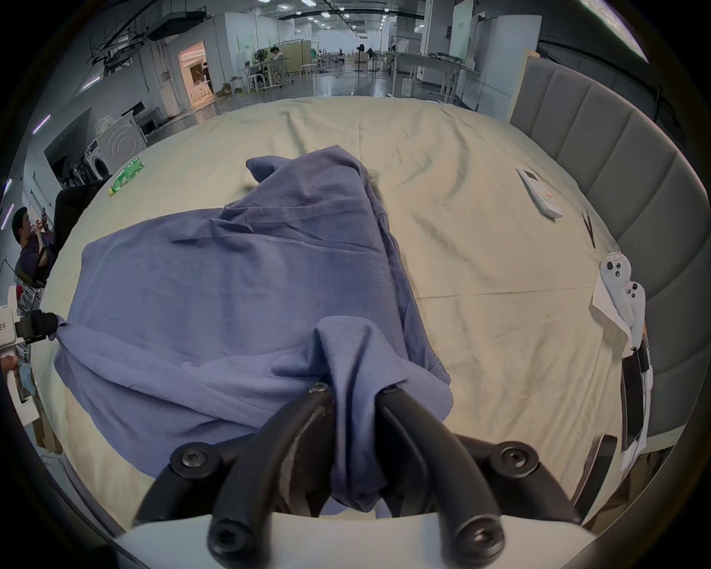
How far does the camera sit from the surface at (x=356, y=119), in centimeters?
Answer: 37.6 cm
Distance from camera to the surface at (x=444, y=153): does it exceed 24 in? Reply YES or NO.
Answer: NO
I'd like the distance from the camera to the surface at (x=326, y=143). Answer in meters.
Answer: 0.303 m
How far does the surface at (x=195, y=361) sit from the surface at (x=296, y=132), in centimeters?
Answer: 42.0 cm
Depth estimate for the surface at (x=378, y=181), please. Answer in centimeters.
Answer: 24.5 cm
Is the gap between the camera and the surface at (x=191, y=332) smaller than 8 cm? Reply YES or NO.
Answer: NO
